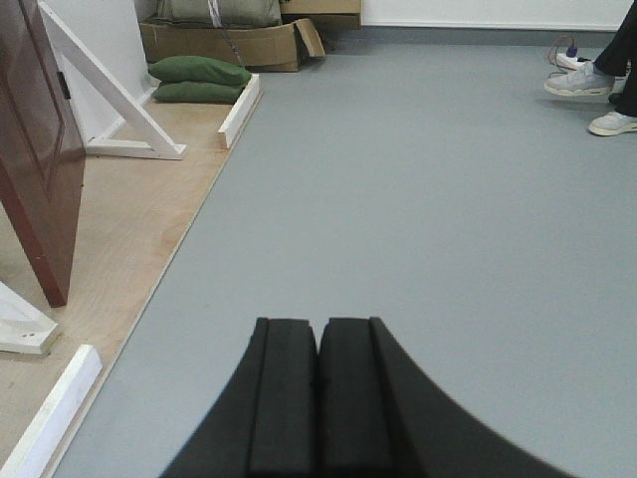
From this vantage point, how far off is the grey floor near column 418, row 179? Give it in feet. 6.1 feet
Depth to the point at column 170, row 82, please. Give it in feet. 7.9 feet
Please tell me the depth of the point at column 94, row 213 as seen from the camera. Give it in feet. 5.5 feet
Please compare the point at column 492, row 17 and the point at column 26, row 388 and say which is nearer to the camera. the point at column 26, row 388
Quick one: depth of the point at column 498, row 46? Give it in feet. 10.1 feet
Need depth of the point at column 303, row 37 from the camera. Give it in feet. 8.8 feet
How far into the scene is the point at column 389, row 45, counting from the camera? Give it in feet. 10.3 feet
